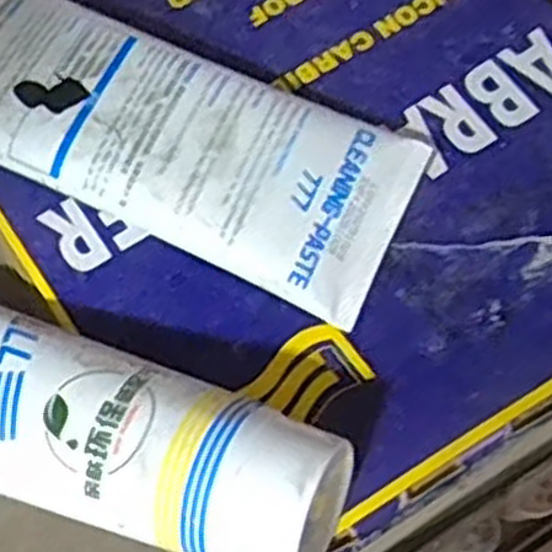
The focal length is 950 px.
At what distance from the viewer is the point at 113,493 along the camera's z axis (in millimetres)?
268

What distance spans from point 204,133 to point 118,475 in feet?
0.416

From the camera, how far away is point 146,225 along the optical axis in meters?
0.330

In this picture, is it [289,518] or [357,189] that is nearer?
[289,518]

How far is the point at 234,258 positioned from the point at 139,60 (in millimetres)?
80

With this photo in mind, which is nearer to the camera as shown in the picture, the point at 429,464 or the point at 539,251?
the point at 429,464

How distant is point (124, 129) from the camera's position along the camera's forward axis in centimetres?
33.1

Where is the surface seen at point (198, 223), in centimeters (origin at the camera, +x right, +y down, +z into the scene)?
(-2.7, -1.8, 32.6)

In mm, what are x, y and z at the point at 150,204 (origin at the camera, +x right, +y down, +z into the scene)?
(-43, -24, 327)

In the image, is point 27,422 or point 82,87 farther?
point 82,87

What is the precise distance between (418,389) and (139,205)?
0.113m

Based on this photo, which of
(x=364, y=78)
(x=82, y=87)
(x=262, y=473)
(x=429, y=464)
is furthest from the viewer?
(x=364, y=78)

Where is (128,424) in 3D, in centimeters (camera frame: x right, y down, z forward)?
(-4.2, 4.3, 26.7)

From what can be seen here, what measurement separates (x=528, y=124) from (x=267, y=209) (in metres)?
0.105

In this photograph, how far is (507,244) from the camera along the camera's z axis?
0.341m

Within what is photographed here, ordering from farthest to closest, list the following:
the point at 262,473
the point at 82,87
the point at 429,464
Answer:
1. the point at 82,87
2. the point at 429,464
3. the point at 262,473

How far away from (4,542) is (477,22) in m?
0.260

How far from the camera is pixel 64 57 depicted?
34.4cm

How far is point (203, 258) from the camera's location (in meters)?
0.331

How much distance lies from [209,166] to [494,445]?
13.3 cm

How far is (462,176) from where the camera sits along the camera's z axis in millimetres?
357

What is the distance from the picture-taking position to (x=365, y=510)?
0.297 meters

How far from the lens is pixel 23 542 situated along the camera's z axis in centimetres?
30.6
